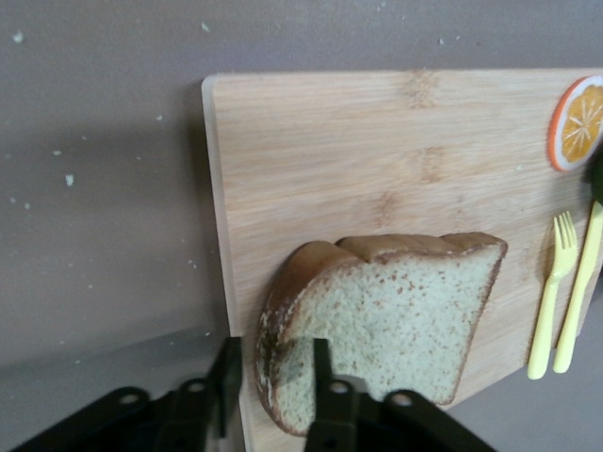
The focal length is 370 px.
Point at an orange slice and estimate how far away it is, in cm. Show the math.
Location: (577, 124)
Opposite edges: (575, 82), (575, 168)
Size in pixels = 168 − 82 = 86 px
True size ≈ 5.6 cm
Depth = focal length × true size ÷ size in pixels = 370 × 5.6 ÷ 86 = 24.1 cm
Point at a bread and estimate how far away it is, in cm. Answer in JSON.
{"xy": [397, 301], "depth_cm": 18.0}
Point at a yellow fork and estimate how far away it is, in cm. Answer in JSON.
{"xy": [566, 240], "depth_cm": 25.5}
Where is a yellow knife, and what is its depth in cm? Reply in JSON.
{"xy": [566, 343], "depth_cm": 32.3}
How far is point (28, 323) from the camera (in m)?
0.14
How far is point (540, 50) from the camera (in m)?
0.22
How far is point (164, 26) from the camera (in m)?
0.13
